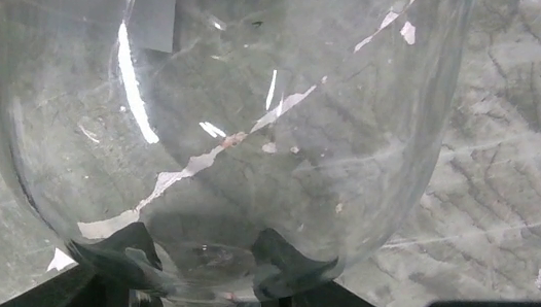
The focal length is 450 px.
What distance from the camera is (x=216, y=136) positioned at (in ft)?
0.484

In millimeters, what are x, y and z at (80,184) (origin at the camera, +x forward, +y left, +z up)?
(152, 67, -11)

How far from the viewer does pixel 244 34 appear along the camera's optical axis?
14.2 centimetres

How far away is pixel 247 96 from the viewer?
14.6cm

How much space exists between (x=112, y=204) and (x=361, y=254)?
88 mm

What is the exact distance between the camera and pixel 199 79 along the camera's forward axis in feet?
0.474

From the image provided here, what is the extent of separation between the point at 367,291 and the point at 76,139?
0.372 feet

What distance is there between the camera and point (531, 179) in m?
0.149

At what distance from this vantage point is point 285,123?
0.148 m

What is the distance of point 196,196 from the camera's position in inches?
5.91

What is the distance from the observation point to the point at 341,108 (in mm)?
149

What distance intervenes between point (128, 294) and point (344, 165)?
0.263ft

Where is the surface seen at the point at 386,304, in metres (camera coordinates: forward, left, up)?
(0.155, -0.039, -0.052)

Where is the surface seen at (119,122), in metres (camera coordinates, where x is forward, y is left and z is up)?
(0.148, 0.051, 0.011)

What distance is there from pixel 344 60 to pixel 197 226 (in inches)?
2.84

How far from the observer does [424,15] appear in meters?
0.143

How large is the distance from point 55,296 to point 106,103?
8.1 centimetres

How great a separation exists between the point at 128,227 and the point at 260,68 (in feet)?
0.233
